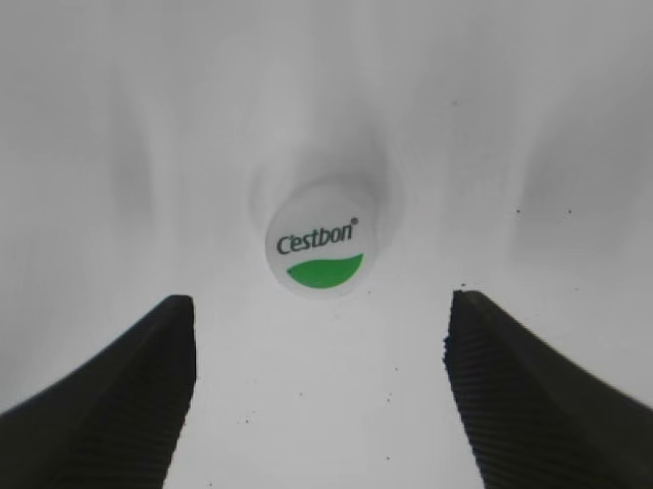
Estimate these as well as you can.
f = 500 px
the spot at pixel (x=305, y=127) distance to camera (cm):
13.3
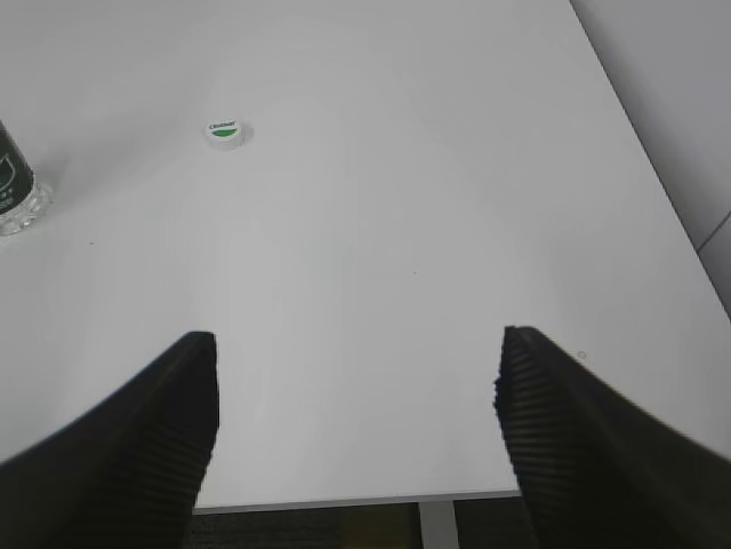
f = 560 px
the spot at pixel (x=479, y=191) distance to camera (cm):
48.5
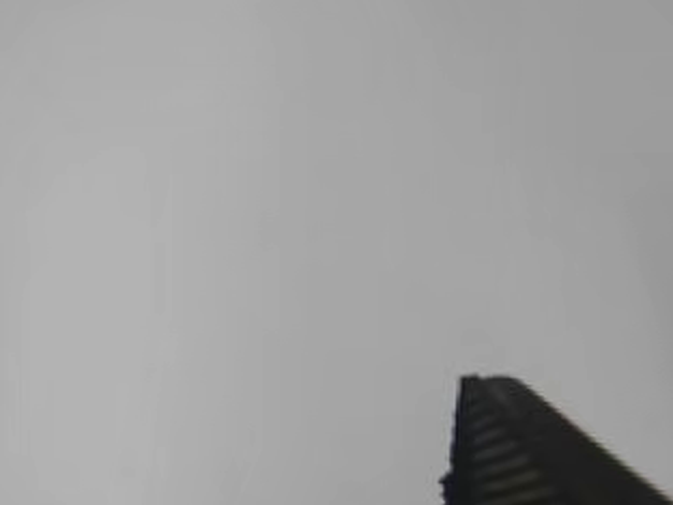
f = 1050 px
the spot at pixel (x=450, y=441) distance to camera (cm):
39.2
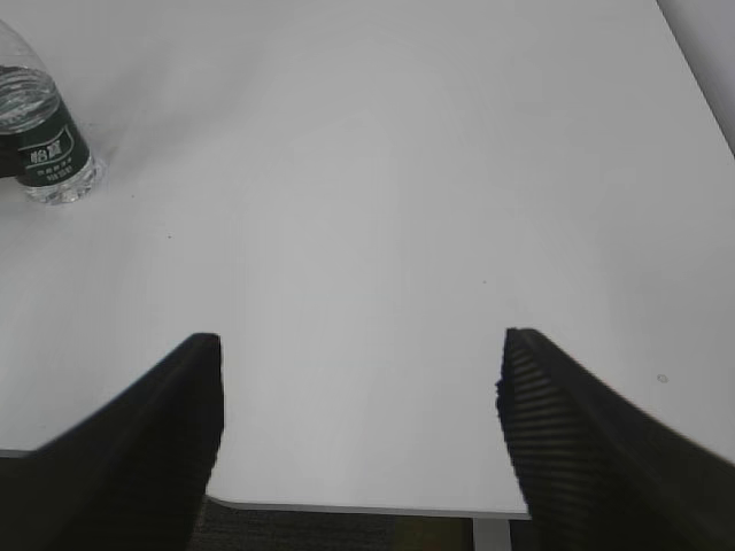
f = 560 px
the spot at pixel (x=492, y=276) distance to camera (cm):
42.6
